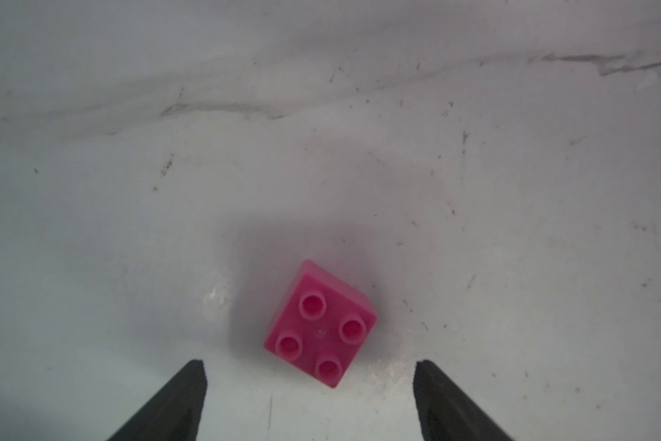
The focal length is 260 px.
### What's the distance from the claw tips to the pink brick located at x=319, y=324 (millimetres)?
19 millimetres, roughly.

